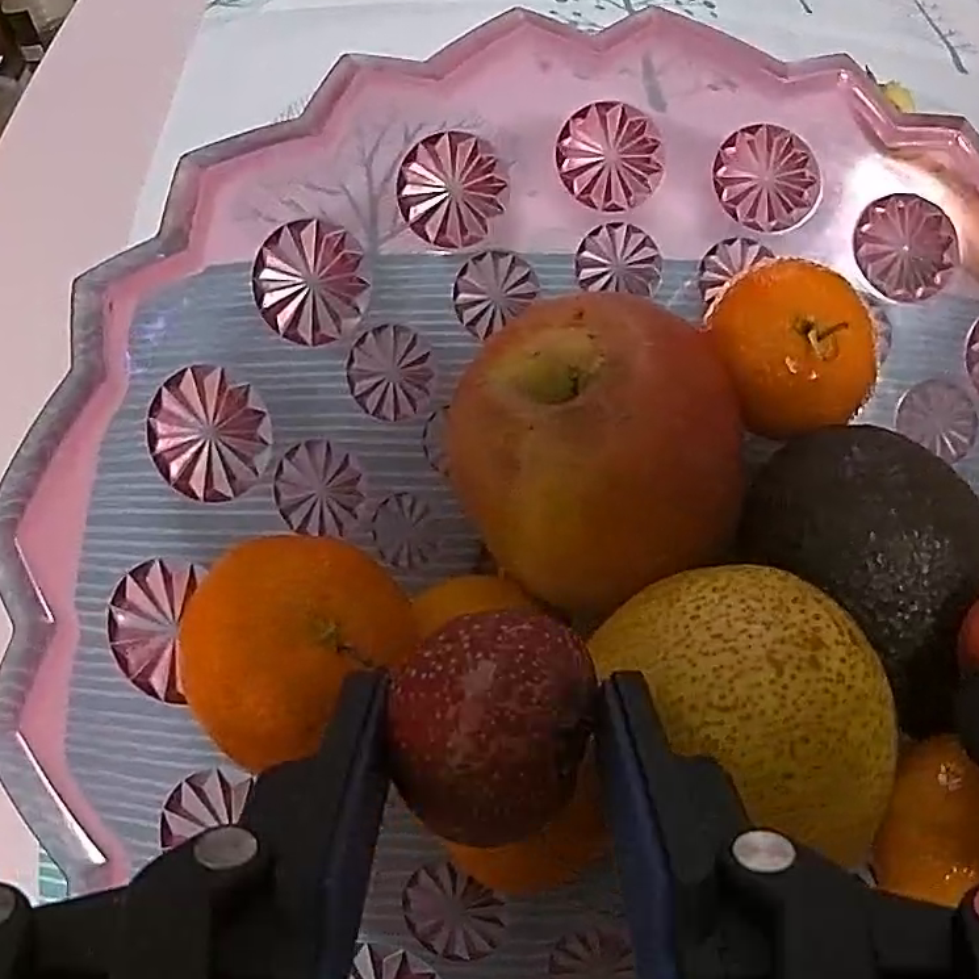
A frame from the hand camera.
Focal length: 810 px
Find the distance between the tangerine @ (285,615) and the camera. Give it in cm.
The camera is 13.3 cm from the tangerine @ (285,615).
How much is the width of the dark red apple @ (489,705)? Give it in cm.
Approximately 2.7 cm.
